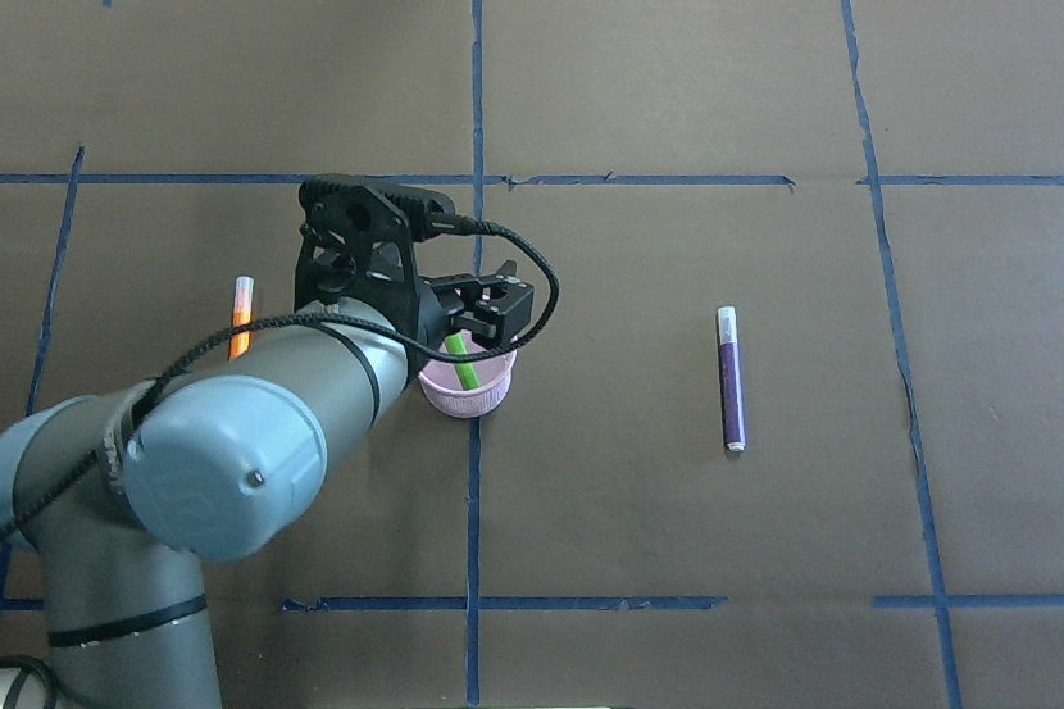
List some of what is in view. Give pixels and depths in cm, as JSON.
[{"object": "purple highlighter pen", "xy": [727, 323], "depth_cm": 84.2}]
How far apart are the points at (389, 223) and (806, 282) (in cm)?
52.0
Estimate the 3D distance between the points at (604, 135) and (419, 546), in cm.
44.3
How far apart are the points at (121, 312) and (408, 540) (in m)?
0.347
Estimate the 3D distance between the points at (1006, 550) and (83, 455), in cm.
74.2
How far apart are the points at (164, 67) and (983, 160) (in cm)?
84.7
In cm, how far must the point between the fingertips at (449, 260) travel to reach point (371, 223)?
18.5
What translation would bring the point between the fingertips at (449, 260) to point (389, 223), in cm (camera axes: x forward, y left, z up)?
-18.6, 2.2, 1.5
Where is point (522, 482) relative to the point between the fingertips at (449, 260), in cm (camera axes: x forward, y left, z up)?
12.1, -5.8, -19.2
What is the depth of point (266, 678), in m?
0.735
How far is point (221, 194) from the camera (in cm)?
89.1
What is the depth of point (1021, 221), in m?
0.887
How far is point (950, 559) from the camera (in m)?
0.770
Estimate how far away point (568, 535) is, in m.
0.775
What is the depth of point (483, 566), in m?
0.767
